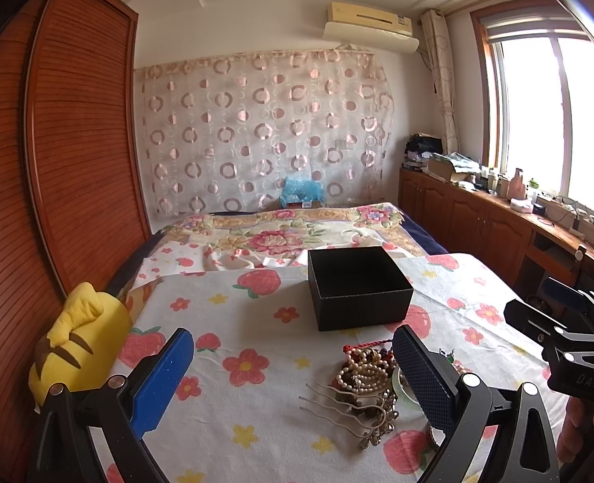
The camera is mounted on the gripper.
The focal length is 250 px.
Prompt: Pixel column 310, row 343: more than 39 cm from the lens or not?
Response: No.

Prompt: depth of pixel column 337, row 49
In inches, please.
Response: Roughly 67.1 in.

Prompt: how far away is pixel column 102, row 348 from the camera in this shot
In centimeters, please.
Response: Roughly 39.7 cm.

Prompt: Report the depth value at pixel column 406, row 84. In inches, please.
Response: Roughly 73.8 in.

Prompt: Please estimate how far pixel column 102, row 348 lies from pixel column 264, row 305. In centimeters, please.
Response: Roughly 42.4 cm.

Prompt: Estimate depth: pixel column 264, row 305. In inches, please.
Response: Roughly 14.3 in.

